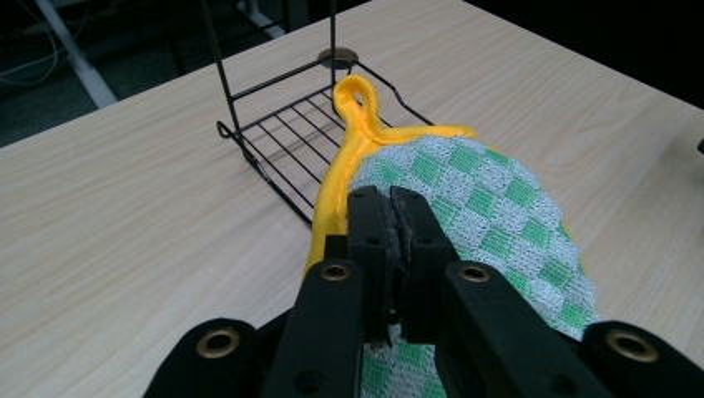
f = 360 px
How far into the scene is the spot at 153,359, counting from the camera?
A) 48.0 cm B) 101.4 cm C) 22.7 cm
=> C) 22.7 cm
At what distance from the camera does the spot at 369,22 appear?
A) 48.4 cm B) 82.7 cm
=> A) 48.4 cm
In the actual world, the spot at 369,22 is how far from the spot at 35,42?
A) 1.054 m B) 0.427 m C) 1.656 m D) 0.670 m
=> C) 1.656 m
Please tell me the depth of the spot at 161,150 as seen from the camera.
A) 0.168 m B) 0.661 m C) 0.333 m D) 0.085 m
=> C) 0.333 m
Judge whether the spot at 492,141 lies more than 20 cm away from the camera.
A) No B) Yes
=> B) Yes
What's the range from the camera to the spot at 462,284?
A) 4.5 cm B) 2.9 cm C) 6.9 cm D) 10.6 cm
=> C) 6.9 cm
